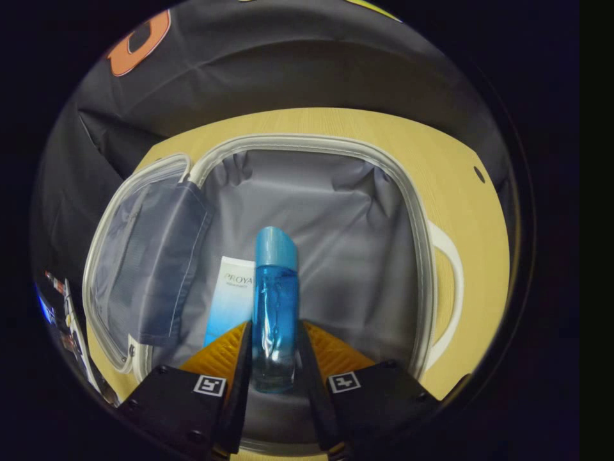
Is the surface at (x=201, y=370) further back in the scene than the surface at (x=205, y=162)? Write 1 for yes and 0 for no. 0
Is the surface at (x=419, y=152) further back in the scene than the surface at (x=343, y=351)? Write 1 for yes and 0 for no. 1
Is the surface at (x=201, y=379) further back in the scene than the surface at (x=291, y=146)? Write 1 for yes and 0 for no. 0
